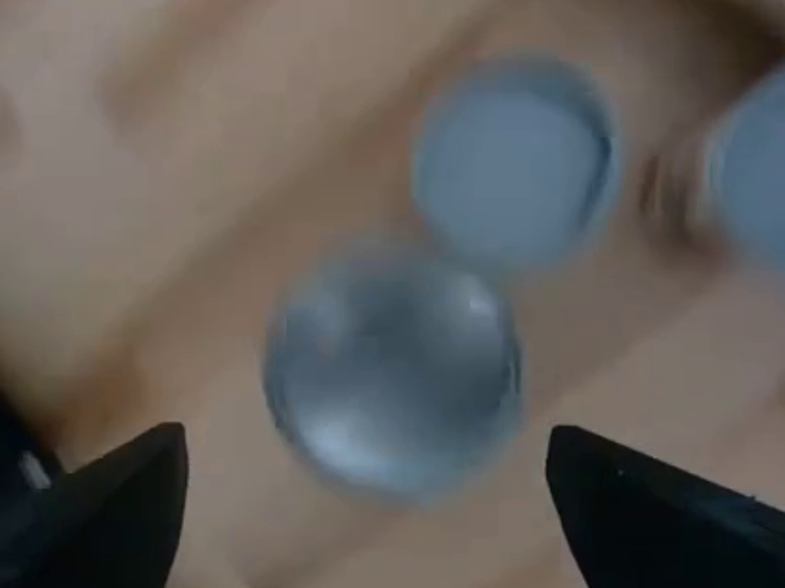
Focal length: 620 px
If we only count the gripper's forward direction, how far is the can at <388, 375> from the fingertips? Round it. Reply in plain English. Along where the gripper points, the separation between its tips and the can at <388, 375> is 5 centimetres.
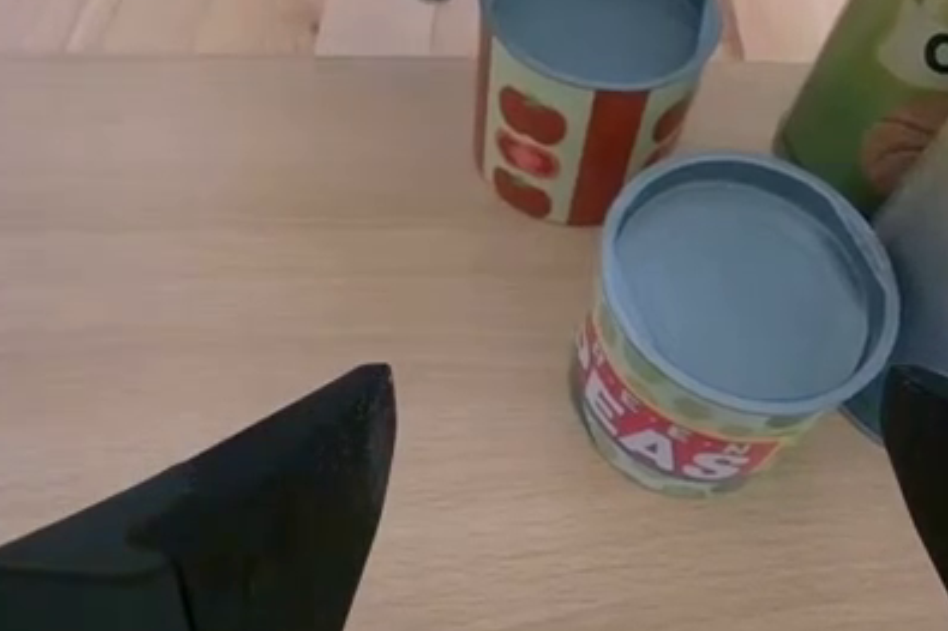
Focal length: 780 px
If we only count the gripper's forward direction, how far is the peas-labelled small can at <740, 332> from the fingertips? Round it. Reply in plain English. Along where the gripper points, the separation between its tips and the peas-labelled small can at <740, 332> is 5 centimetres.
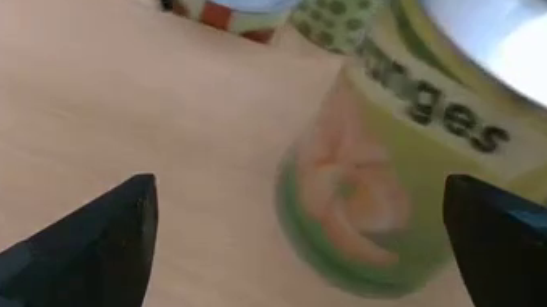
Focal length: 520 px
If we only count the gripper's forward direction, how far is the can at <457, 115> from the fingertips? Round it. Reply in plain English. Along where the gripper points, the separation between its tips and the can at <457, 115> is 1 centimetre.
